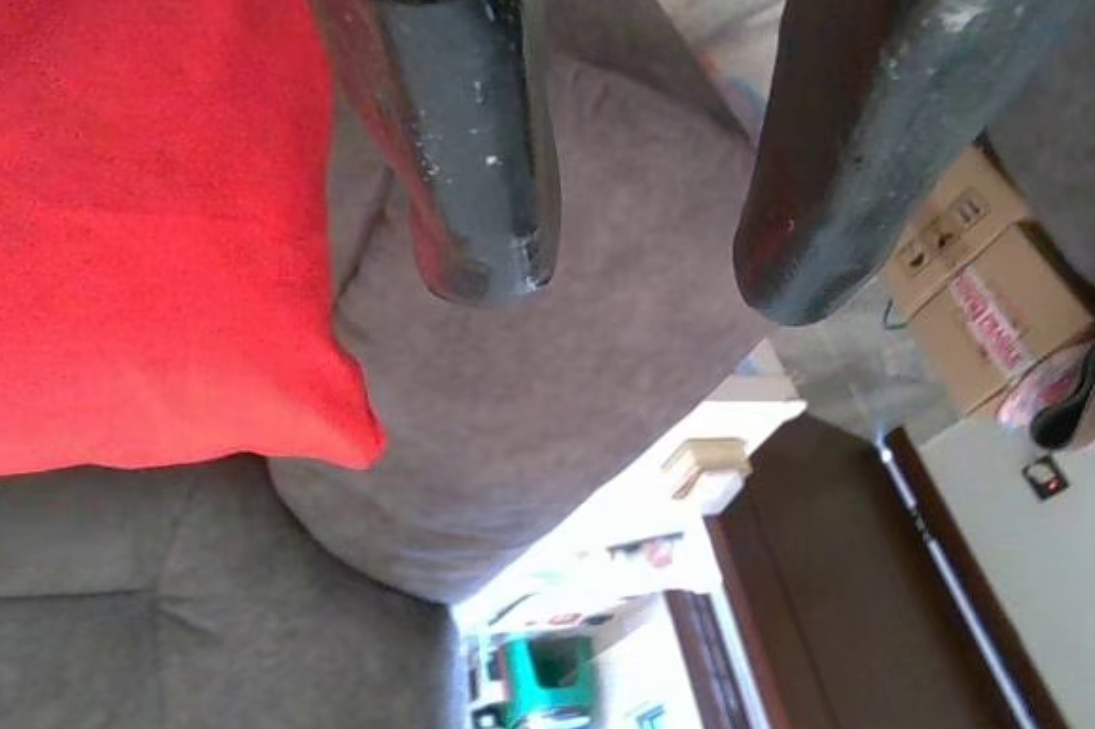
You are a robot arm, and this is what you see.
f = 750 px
Is the strip of image to the left of the red pillow near x=154, y=78 narrower than the strip to its right?
Yes.
Would the red pillow near x=154, y=78 be right of centre in a horizontally flipped copy of this image?
Yes.
